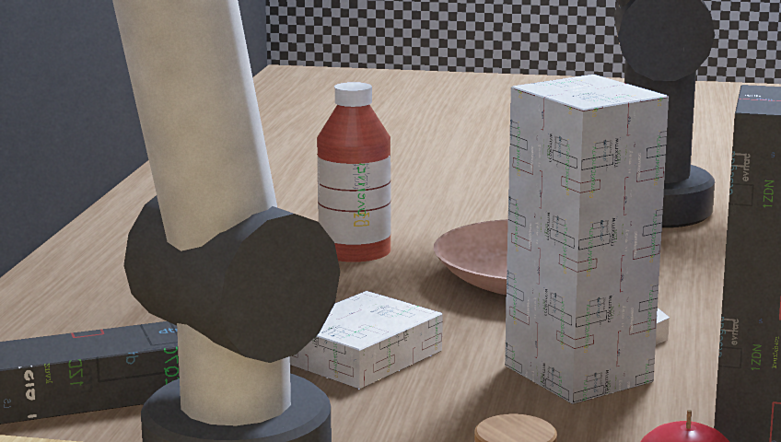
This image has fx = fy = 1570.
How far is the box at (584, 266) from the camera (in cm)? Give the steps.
True size ~ 21.1 cm
Edge pixels: (582, 401), (589, 75)
Size in the image = sqrt((589 - 582)**2 + (401 - 75)**2) = 326 px
Depth = focal length * true size / size in the image = 1570 * 21.1 / 326 = 101.6 cm
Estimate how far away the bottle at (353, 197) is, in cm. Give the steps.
True size ~ 14.5 cm
Edge pixels: (353, 82), (353, 261)
Size in the image = 261 - 82 = 179 px
Depth = focal length * true size / size in the image = 1570 * 14.5 / 179 = 127.2 cm
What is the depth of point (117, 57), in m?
1.475
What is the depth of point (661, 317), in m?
1.108
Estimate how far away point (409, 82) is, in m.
1.908
